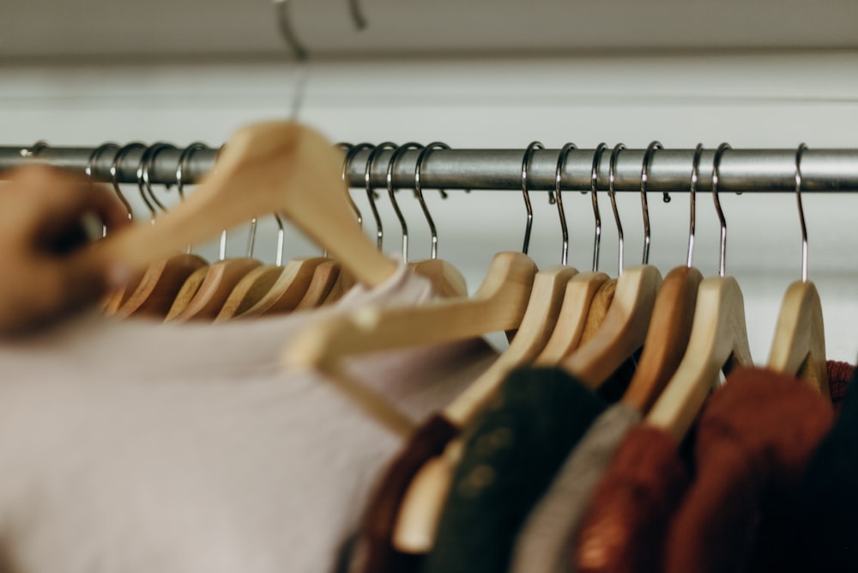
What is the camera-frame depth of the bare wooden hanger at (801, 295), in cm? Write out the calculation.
Edges: (799, 144), (820, 392)
Physical span across the line of sight ~ 15.4 cm
Apparent span = sqrt((820 - 799)**2 + (392 - 144)**2) = 249 px
Focal length ~ 830 px
Distance from the camera = focal length * physical span / apparent span = 830 * 15.4 / 249 = 51.3 cm
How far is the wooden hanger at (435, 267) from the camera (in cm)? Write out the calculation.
Edges: (429, 143), (449, 297)
Physical span across the line of sight ~ 10.4 cm
Apparent span = sqrt((449 - 429)**2 + (297 - 143)**2) = 155 px
Distance from the camera = focal length * physical span / apparent span = 830 * 10.4 / 155 = 55.7 cm
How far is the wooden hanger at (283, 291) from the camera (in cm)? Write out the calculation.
Edges: (239, 317), (327, 258)
Physical span across the line of sight ~ 7.5 cm
Apparent span = sqrt((327 - 239)**2 + (317 - 258)**2) = 106 px
Distance from the camera = focal length * physical span / apparent span = 830 * 7.5 / 106 = 58.7 cm
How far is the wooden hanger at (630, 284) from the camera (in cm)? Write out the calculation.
Edges: (644, 179), (563, 368)
Physical span across the line of sight ~ 12.3 cm
Apparent span = sqrt((644 - 563)**2 + (368 - 179)**2) = 206 px
Distance from the camera = focal length * physical span / apparent span = 830 * 12.3 / 206 = 49.6 cm
